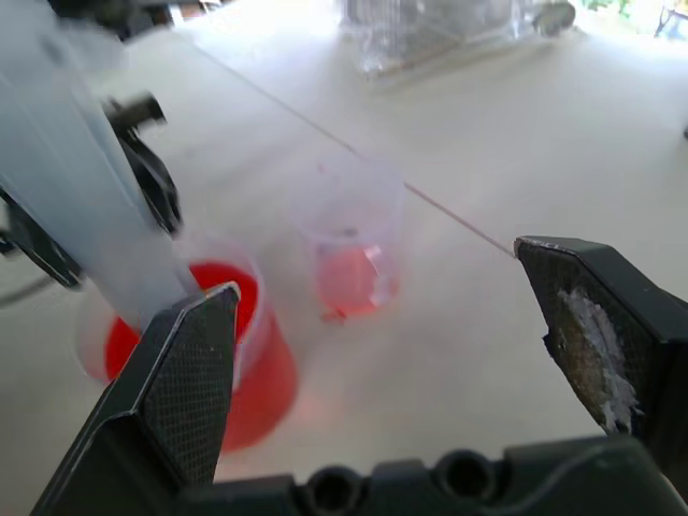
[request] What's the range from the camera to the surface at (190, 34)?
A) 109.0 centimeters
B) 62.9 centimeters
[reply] B) 62.9 centimeters
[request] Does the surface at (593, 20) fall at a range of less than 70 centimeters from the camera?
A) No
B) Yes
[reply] B) Yes
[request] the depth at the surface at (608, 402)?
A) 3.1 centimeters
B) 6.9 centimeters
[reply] B) 6.9 centimeters
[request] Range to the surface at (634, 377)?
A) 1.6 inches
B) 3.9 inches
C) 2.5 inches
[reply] C) 2.5 inches
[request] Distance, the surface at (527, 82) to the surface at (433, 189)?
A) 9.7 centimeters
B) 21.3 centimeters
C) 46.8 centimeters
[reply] B) 21.3 centimeters
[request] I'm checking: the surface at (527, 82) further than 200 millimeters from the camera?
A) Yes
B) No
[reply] A) Yes
